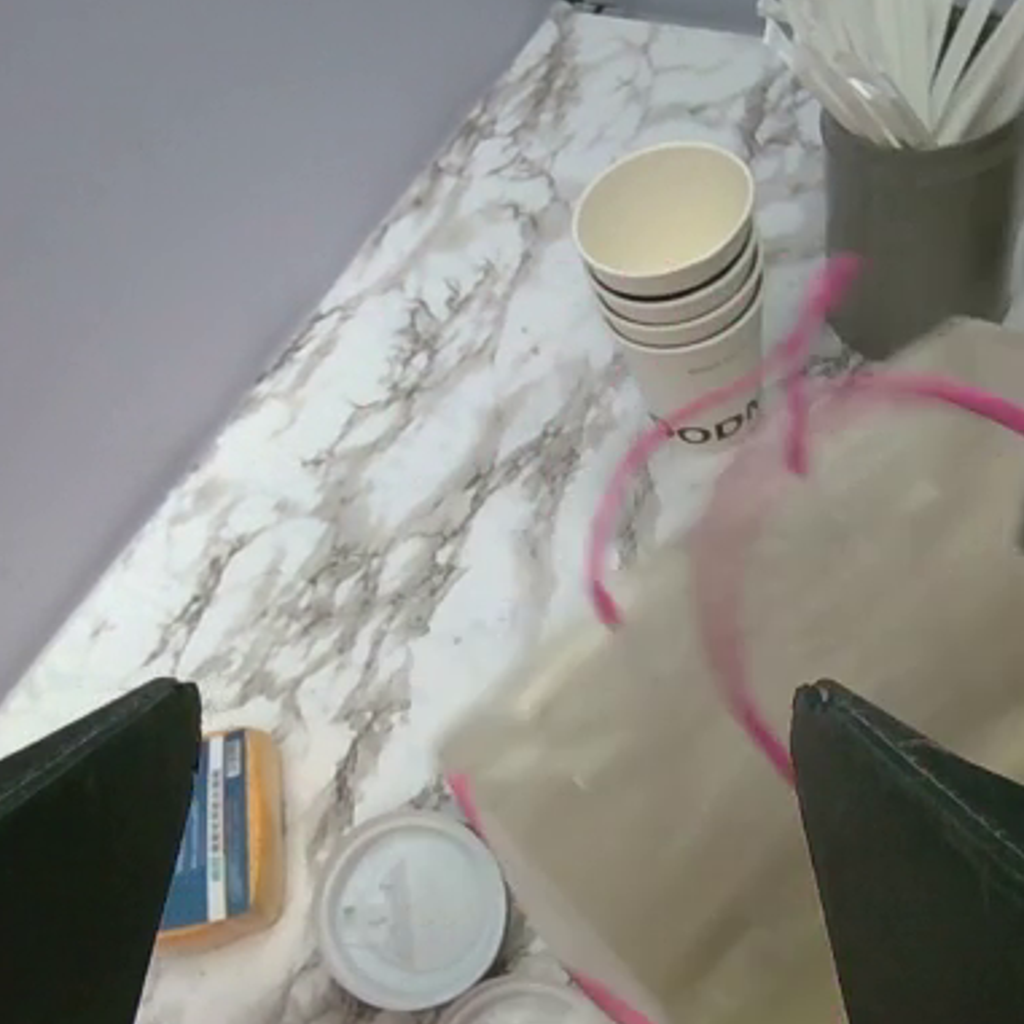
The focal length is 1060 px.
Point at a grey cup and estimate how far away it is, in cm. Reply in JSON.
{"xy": [925, 216], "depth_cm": 52.5}
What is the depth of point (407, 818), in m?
0.524
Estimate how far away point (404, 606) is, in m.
0.626
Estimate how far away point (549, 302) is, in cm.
71.5
